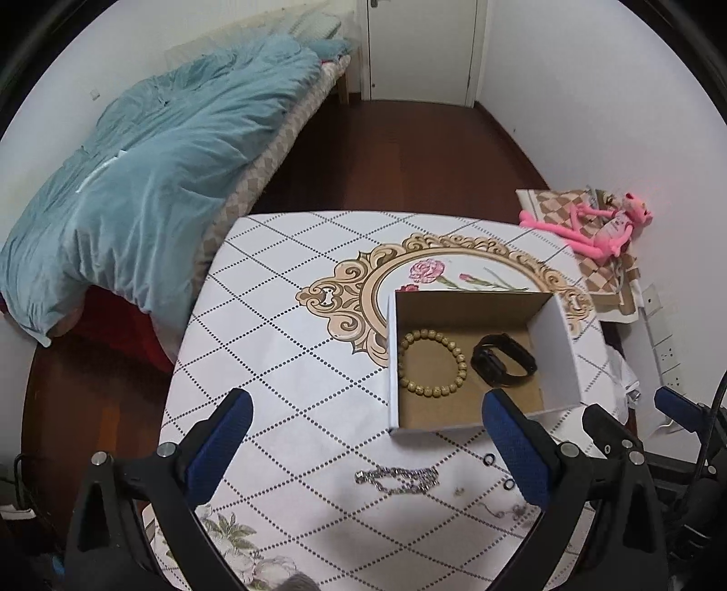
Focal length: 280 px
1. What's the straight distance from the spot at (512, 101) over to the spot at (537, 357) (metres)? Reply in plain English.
distance from the spot at (512, 101) to the spot at (537, 357) is roughly 1.796 m
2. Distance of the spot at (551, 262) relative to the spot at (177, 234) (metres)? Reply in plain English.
Measured point to point, the spot at (177, 234) and the spot at (551, 262) are 0.540 m apart.
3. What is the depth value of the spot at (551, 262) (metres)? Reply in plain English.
The distance from the camera to the spot at (551, 262) is 0.358 m.
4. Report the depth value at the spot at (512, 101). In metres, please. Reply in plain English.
In camera coordinates, the spot at (512, 101) has a depth of 1.204 m.
